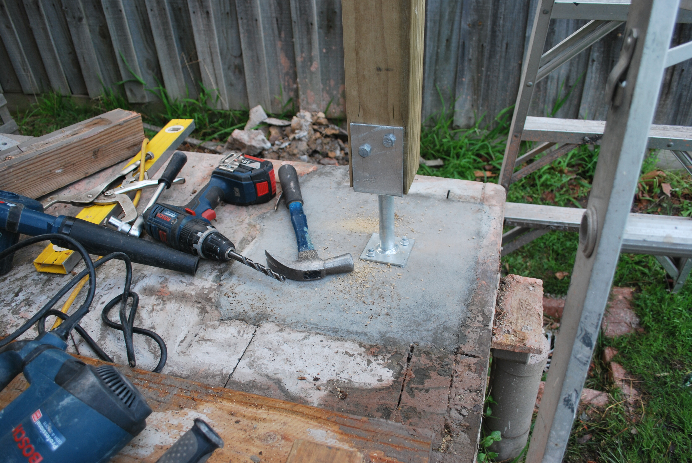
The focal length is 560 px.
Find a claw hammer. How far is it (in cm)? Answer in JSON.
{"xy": [303, 239], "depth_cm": 99.8}
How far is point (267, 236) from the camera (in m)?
1.056
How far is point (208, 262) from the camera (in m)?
0.995
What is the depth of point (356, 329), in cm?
86.2
